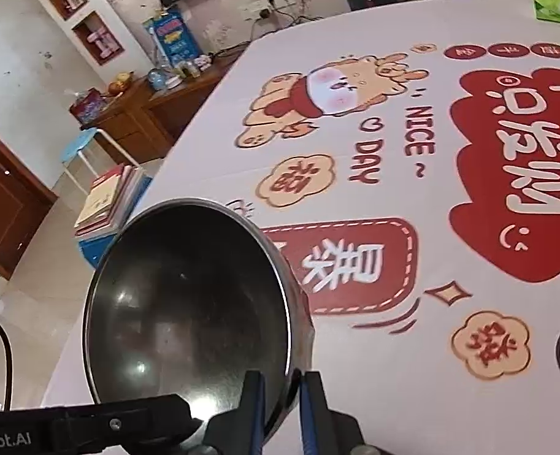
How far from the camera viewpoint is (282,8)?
1.87 metres

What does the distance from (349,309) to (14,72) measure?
374.5cm

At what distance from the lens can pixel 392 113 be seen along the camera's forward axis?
1.371 ft

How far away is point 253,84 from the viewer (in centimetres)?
64.2

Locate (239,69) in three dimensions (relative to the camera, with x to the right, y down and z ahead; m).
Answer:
(-0.083, -0.332, 0.733)

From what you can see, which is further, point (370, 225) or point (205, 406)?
point (370, 225)

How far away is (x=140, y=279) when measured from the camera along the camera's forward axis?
173 millimetres

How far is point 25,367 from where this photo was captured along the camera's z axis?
5.568 ft

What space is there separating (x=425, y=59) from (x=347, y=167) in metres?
0.25

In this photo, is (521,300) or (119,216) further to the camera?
(119,216)

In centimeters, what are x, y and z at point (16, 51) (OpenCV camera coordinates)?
(-241.8, -176.8, 259.0)

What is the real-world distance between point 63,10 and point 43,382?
237.4 centimetres

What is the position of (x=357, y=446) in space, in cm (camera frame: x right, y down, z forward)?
(1.8, 4.9, 7.4)

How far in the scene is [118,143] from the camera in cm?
234.8

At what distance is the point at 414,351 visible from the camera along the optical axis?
0.23 m

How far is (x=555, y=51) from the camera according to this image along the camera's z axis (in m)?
0.39

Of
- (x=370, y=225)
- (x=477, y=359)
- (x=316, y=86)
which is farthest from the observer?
(x=316, y=86)

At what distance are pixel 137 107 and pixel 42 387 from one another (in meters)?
1.73

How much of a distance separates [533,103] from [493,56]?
0.442 ft

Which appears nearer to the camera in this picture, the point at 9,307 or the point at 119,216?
the point at 119,216

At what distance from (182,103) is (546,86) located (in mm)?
2109

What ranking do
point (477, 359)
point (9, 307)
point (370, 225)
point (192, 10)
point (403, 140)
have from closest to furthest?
1. point (477, 359)
2. point (370, 225)
3. point (403, 140)
4. point (192, 10)
5. point (9, 307)

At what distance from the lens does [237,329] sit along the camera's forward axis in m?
0.16
